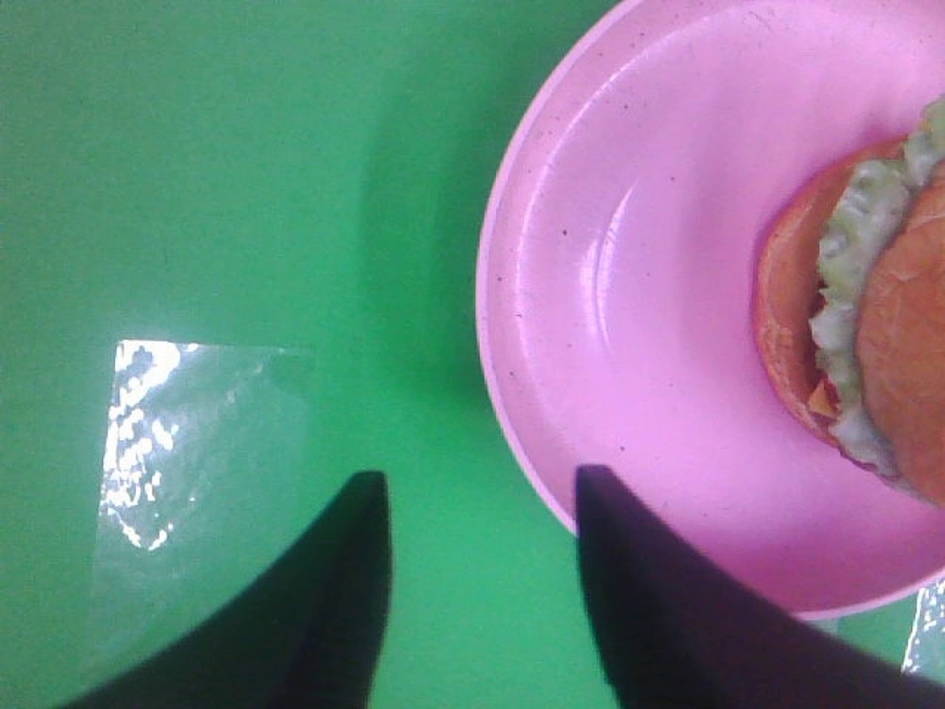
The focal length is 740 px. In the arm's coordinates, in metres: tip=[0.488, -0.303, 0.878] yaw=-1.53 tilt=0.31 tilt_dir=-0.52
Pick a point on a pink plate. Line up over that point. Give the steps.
Pink plate: pixel (650, 296)
Where the gripper would land: (402, 388)
Offset right in the picture ≈ 0.077 m
Offset up in the picture ≈ 0.030 m
Picture right, in the arm's axes = (cos(yaw), sin(yaw)) = (cos(-1.53), sin(-1.53)) = (0.041, -0.999)
Picture up, in the arm's axes = (-sin(yaw), cos(yaw)) = (0.999, 0.041)
Move = offset right × picture right + offset up × picture up = 0.077 × (0.041, -0.999) + 0.030 × (0.999, 0.041) = (0.033, -0.076) m
Goal = tip + move = (0.488, -0.303) + (0.033, -0.076) = (0.521, -0.379) m
Length of the move = √(0.033² + (-0.076)²) = 0.083 m
Lined up already (within 0.02 m)? 0.083 ≥ 0.02, so no
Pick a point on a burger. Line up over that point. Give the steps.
Burger: pixel (886, 327)
Where the gripper would land: (402, 388)
Offset right in the picture ≈ 0.115 m
Offset up in the picture ≈ 0.025 m
Picture right, in the arm's axes = (cos(yaw), sin(yaw)) = (cos(-1.53), sin(-1.53)) = (0.041, -0.999)
Picture up, in the arm's axes = (-sin(yaw), cos(yaw)) = (0.999, 0.041)
Move = offset right × picture right + offset up × picture up = 0.115 × (0.041, -0.999) + 0.025 × (0.999, 0.041) = (0.030, -0.114) m
Goal = tip + move = (0.488, -0.303) + (0.030, -0.114) = (0.518, -0.417) m
Length of the move = √(0.030² + (-0.114)²) = 0.118 m
Lined up already (within 0.02 m)? 0.118 ≥ 0.02, so no
